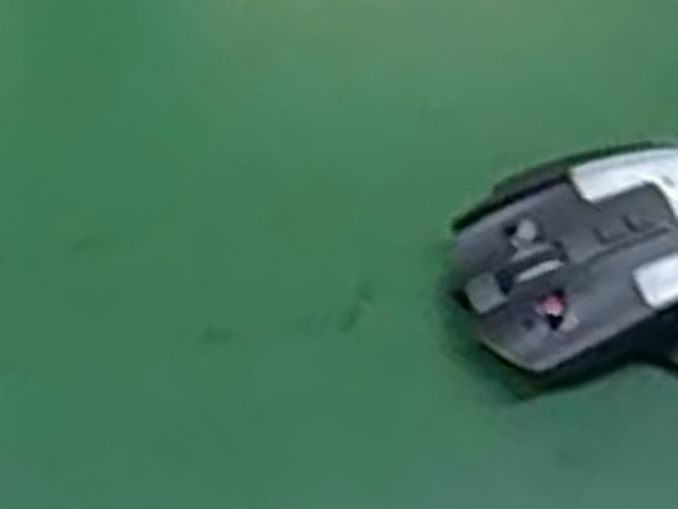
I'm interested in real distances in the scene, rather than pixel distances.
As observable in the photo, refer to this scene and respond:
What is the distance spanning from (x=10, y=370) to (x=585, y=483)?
179 millimetres

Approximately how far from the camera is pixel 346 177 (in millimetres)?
531

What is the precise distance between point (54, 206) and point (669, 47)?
0.738 ft

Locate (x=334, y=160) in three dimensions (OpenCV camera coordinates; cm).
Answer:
(-0.2, -3.2, 53.5)

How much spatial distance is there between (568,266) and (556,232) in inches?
0.54

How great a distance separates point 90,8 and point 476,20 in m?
0.135

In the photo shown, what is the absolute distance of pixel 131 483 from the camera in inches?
18.56

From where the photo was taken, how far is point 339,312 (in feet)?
1.633

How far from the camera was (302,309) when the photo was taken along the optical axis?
0.499 meters

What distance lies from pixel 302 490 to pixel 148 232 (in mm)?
102

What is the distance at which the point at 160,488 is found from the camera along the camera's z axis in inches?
18.52

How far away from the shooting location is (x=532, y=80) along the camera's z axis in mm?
551

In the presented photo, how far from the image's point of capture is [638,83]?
22.11 inches

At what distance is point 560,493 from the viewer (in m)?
0.474

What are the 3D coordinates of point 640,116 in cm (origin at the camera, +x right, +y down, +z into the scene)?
(10.3, -4.7, 55.5)

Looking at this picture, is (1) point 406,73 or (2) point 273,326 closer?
(2) point 273,326

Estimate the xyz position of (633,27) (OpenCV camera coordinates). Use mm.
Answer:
(104, -80, 573)

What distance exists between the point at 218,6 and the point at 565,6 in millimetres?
123

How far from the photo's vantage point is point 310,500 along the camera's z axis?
0.466m
